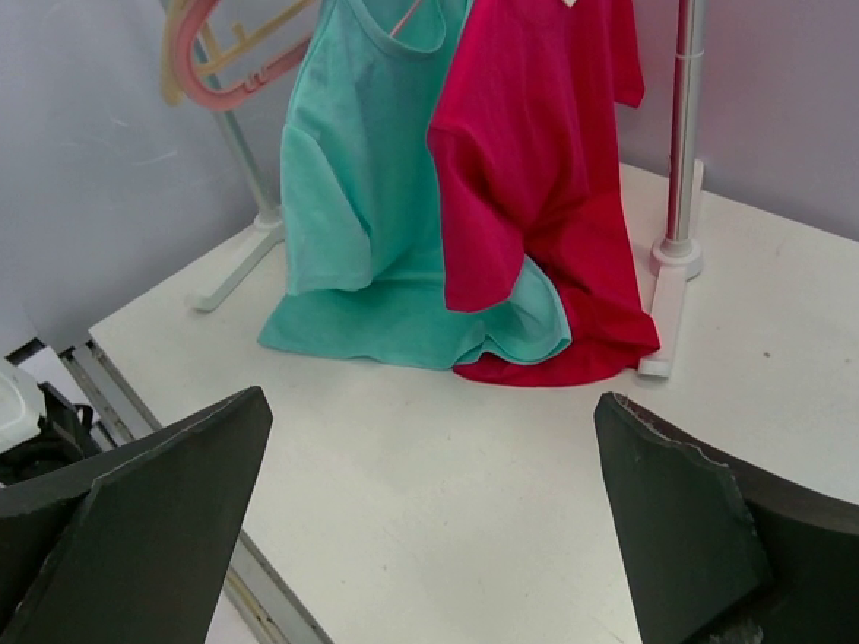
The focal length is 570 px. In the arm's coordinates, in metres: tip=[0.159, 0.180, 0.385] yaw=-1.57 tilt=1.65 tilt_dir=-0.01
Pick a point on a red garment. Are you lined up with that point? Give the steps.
Red garment: at (523, 124)
Spot straight below the gripper: below the picture
Offset right in the picture ≈ 0.043 m
Offset up in the picture ≈ 0.389 m
Picture right, in the arm's axes = (cos(yaw), sin(yaw)) = (cos(-1.57), sin(-1.57)) = (0.001, -1.000)
Picture up, in the arm's axes = (-sin(yaw), cos(yaw)) = (1.000, 0.001)
Move = offset right × picture right + offset up × picture up = 0.043 × (0.001, -1.000) + 0.389 × (1.000, 0.001) = (0.389, -0.043) m
Target = tip + move = (0.159, 0.180) + (0.389, -0.043) = (0.548, 0.137) m
Distance to move = √(0.389² + (-0.043)²) = 0.391 m
Lined up (within 0.02 m)? 0.391 ≥ 0.02, so no
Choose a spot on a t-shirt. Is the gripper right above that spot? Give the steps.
T-shirt: at (348, 73)
Spot straight below the gripper: below the picture
Offset right in the picture ≈ -0.100 m
Offset up in the picture ≈ 0.408 m
Picture right, in the arm's axes = (cos(yaw), sin(yaw)) = (cos(-1.57), sin(-1.57)) = (0.001, -1.000)
Picture up, in the arm's axes = (-sin(yaw), cos(yaw)) = (1.000, 0.001)
Move = offset right × picture right + offset up × picture up = -0.100 × (0.001, -1.000) + 0.408 × (1.000, 0.001) = (0.408, 0.100) m
Target = tip + move = (0.159, 0.180) + (0.408, 0.100) = (0.567, 0.280) m
Distance to move = √(0.408² + 0.100²) = 0.420 m
Lined up (within 0.02 m)? 0.420 ≥ 0.02, so no
